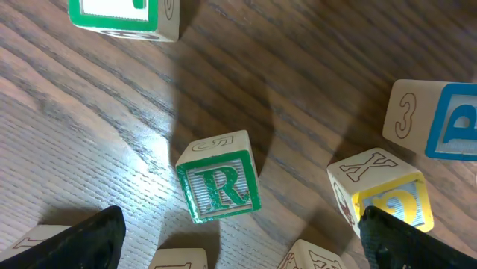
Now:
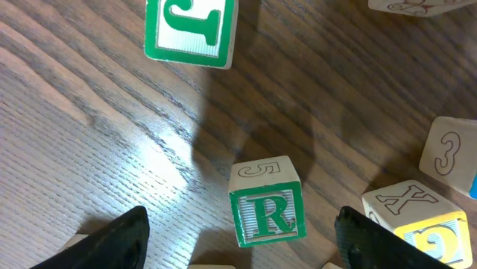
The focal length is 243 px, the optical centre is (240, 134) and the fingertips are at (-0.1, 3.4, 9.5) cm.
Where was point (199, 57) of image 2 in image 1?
[129, 23]
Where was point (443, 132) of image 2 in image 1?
[402, 94]
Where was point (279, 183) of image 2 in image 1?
[226, 153]
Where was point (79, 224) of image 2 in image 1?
[40, 214]
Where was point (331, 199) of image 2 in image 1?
[295, 173]
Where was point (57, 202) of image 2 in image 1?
[15, 193]
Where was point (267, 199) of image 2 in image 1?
[216, 171]
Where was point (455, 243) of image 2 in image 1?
[414, 207]
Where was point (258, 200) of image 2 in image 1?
[207, 172]
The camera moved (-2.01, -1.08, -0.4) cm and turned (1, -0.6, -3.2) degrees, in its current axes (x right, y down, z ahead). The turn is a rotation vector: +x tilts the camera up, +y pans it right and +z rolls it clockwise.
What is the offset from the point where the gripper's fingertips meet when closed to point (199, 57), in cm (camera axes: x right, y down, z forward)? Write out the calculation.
In image 1: (129, 23)
Lens distortion: small
Corrected for the turn = (129, 23) rotated by (-1, 0.6, 3.2) degrees = (139, 23)
Shift in x = 139 - 199 = -60 px
Pixels from centre = 139 - 240 = -101 px
Depth = (focal length * move right - pixels from centre * move ahead) / shift = (243 * (-2.01) - (-101) * (-0.4)) / (-60) = (-488.43 - 40.4) / (-60) = -528.83 / (-60) = 8.8 cm
Right of the camera = (x - centre x) * depth / focal length = (199 - 240) * 8.8 / 243 = -1.5 cm
Down from the camera = (y - centre y) * depth / focal length = (57 - 134) * 8.8 / 243 = -2.8 cm
Offset = (right, down, depth) - fingertips = (-1.5, -2.8, 8.8) - (-0.1, 3.4, 9.5) = (-1.4, -6.2, -0.7) cm
Is that point where the fingertips would close? no
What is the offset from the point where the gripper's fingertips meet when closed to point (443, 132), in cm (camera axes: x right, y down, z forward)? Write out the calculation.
In image 1: (402, 94)
Lens distortion: small
Corrected for the turn = (402, 94) rotated by (-1, 0.6, 3.2) degrees = (407, 107)
Shift in x = 407 - 443 = -36 px
Pixels from centre = 407 - 240 = 167 px
Depth = (focal length * move right - pixels from centre * move ahead) / shift = (243 * (-2.01) - 167 * (-0.4)) / (-36) = (-488.43 - (-66.8)) / (-36) = -421.63 / (-36) = 11.7 cm
Right of the camera = (x - centre x) * depth / focal length = (443 - 240) * 11.7 / 243 = 9.8 cm
Down from the camera = (y - centre y) * depth / focal length = (132 - 134) * 11.7 / 243 = -0.1 cm
Offset = (right, down, depth) - fingertips = (9.8, -0.1, 11.7) - (-0.1, 3.4, 9.5) = (9.9, -3.5, 2.2) cm
Is that point where the fingertips would close? no
